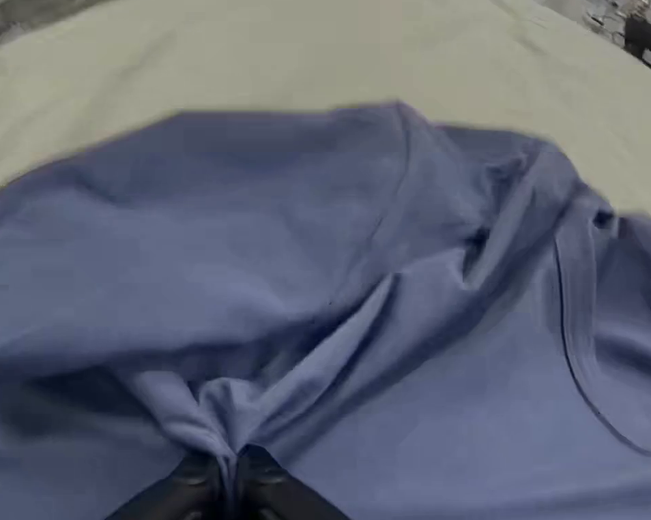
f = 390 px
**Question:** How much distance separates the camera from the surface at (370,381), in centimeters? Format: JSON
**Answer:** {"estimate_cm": 11.8}

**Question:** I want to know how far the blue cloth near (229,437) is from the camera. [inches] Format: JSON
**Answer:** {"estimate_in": 3.8}

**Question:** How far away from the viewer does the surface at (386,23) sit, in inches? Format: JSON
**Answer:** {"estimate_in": 13.2}

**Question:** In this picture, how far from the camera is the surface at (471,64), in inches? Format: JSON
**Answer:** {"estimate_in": 11.7}

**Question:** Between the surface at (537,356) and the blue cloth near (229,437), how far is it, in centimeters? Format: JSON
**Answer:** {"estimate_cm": 11.4}

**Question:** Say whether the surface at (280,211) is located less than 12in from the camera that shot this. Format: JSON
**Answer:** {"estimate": true}

